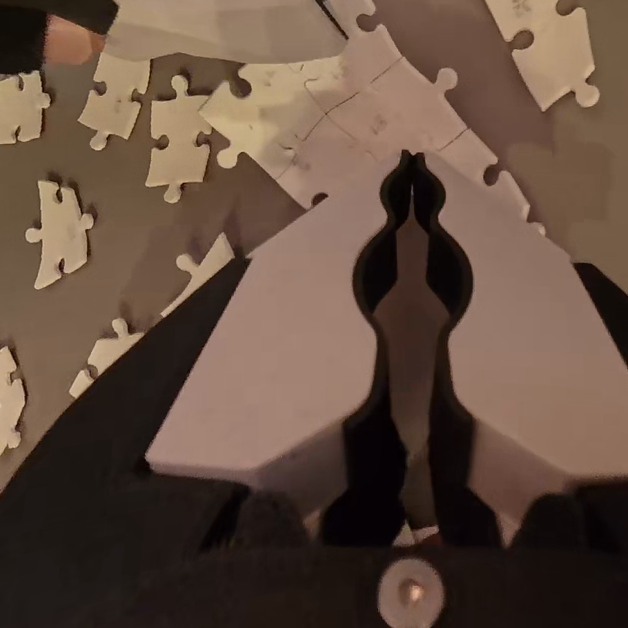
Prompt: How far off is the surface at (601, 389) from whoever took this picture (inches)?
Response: 2.8 inches

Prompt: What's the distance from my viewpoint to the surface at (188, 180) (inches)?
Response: 7.5 inches

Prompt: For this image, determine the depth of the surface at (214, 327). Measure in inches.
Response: 3.4 inches

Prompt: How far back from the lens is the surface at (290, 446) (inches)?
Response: 2.8 inches

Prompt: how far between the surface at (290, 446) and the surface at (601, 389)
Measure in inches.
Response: 1.6 inches

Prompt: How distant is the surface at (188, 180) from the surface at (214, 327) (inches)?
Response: 4.6 inches

